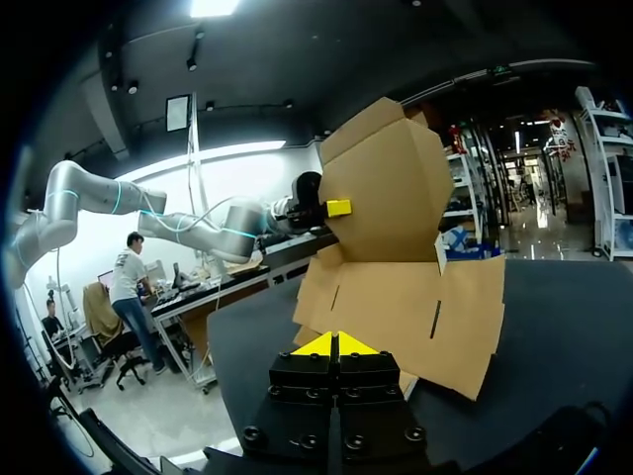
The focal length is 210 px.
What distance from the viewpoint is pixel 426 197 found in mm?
208

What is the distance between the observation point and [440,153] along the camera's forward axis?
0.18 m

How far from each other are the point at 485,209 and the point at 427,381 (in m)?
2.90

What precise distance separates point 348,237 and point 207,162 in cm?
347.8

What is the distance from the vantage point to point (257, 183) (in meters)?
3.31

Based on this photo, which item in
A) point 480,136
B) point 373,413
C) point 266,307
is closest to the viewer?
point 373,413

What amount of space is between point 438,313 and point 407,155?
182mm

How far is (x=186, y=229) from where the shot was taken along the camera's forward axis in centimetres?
41.5

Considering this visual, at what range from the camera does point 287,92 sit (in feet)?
8.68

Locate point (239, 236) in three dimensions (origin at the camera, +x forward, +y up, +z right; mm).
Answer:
(458, 42, -218)

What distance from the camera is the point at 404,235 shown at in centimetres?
25.5

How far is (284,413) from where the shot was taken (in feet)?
0.18

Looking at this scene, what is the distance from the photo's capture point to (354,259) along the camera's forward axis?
360 millimetres

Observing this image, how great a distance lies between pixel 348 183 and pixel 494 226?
8.976 ft

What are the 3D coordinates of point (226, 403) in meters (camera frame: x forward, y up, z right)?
(0.224, -0.225, -0.158)

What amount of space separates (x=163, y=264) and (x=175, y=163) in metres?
1.52

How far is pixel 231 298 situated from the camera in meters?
1.41

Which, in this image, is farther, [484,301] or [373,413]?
[484,301]

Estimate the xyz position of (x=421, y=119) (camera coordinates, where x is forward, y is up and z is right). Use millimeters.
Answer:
(2161, 1790, 1195)

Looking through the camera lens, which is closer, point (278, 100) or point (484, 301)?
point (484, 301)

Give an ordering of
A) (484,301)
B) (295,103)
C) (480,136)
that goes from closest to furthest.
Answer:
(484,301), (480,136), (295,103)

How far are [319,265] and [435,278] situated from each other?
0.23 m

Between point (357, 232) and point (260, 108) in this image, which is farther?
point (260, 108)
